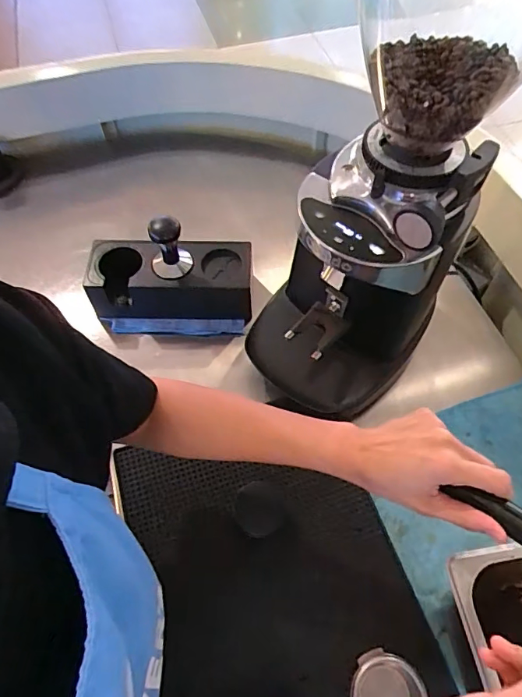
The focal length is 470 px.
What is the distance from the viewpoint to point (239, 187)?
2.924 ft

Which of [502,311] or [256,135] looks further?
[256,135]

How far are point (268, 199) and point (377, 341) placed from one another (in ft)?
1.35

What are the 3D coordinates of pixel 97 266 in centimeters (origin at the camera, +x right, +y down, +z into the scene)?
(-23.8, -12.0, 68.3)

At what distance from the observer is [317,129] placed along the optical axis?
870 millimetres

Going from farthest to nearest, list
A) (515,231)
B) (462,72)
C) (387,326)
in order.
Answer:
(515,231) → (387,326) → (462,72)

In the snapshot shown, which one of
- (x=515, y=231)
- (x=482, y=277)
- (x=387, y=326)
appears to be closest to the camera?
(x=387, y=326)

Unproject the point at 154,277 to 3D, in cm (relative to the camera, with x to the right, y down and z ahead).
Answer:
(-15.1, -10.0, 66.3)

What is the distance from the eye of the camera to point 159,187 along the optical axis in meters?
0.90

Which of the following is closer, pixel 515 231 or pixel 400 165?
pixel 400 165

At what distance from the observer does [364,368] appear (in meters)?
0.62

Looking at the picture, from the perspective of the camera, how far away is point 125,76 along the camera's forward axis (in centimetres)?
81.4

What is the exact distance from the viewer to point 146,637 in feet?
1.10

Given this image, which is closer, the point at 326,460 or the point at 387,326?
the point at 326,460

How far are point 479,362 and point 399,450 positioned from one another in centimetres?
42.2

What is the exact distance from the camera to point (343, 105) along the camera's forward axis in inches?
31.85

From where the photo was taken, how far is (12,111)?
0.83 m

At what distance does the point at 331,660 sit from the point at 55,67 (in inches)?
38.12

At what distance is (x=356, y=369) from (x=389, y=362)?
0.140 ft

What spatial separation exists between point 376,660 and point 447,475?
8.57 inches

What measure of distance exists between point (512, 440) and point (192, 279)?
1.587 ft

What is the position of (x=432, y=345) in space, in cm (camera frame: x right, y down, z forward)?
(27.1, -0.4, 74.3)

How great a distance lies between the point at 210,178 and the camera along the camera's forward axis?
88.8 centimetres
